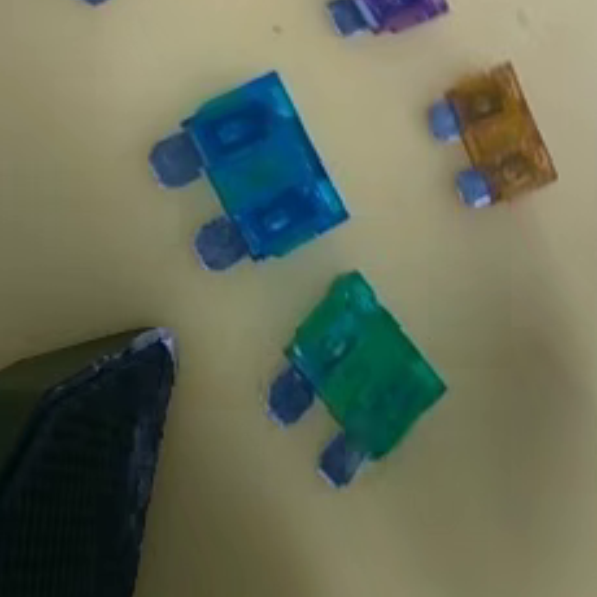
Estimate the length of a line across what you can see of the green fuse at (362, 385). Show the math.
Real span ~ 1.7 cm
Edges: (298, 326), (409, 429)
Apparent span = sqrt((409 - 298)**2 + (429 - 326)**2) = 151 px
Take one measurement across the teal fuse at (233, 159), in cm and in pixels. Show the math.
Real span ~ 1.7 cm
Edges: (206, 105), (282, 256)
Apparent span = sqrt((282 - 206)**2 + (256 - 105)**2) = 169 px
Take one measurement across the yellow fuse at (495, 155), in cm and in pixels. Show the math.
Real span ~ 1.7 cm
Edges: (464, 79), (513, 197)
Apparent span = sqrt((513 - 464)**2 + (197 - 79)**2) = 128 px
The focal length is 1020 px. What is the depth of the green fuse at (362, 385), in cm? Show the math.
Depth = focal length * real span / apparent span = 1020 * 1.7 / 151 = 11.5 cm
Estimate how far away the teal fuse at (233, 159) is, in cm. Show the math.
Depth = focal length * real span / apparent span = 1020 * 1.7 / 169 = 10.3 cm
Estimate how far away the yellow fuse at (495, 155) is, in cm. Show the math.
Depth = focal length * real span / apparent span = 1020 * 1.7 / 128 = 13.5 cm
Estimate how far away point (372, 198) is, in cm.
12.4
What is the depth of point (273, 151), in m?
0.109
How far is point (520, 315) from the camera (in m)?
0.138
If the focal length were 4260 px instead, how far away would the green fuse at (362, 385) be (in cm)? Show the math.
Depth = focal length * real span / apparent span = 4260 * 1.7 / 151 = 48.0 cm
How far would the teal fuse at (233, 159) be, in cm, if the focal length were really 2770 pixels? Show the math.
Depth = focal length * real span / apparent span = 2770 * 1.7 / 169 = 27.9 cm
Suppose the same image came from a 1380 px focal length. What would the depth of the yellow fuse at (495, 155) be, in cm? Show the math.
Depth = focal length * real span / apparent span = 1380 * 1.7 / 128 = 18.3 cm
